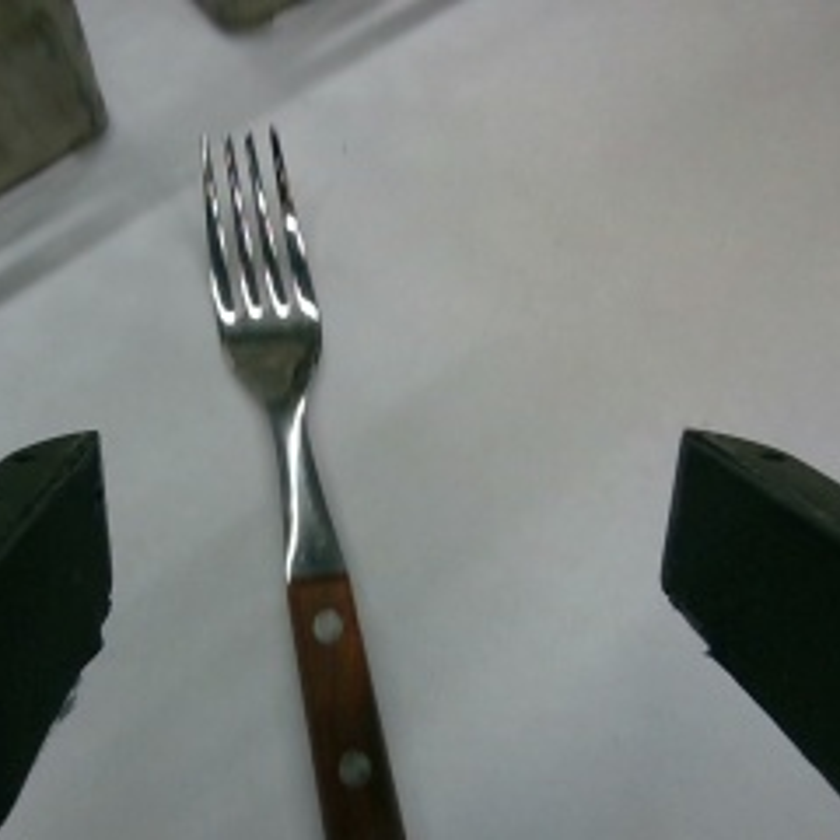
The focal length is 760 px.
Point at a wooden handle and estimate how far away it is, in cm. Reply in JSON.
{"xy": [358, 810], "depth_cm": 14.0}
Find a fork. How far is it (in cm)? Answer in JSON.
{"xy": [271, 327], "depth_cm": 18.1}
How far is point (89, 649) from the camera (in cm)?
9.1
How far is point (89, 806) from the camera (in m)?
0.15
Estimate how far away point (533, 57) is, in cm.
21.7
